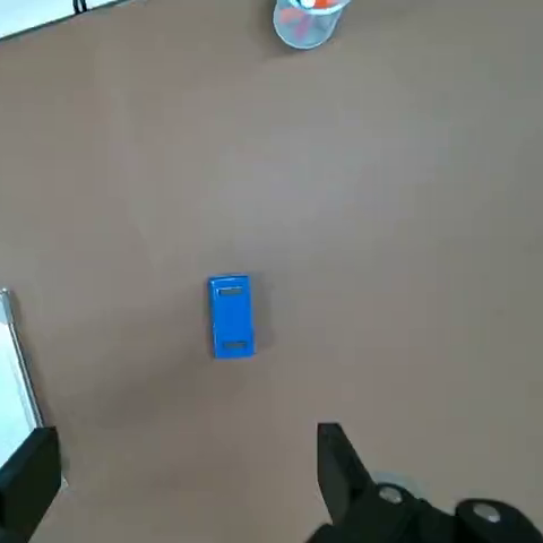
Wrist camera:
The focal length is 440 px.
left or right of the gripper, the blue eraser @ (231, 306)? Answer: right
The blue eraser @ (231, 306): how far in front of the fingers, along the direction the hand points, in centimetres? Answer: approximately 42.0 centimetres
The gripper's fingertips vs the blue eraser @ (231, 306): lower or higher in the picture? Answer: lower
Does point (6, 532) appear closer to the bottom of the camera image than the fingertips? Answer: yes
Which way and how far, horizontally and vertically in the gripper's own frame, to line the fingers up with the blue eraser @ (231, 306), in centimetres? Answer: right: 2.6 centimetres; down: 3.7 centimetres
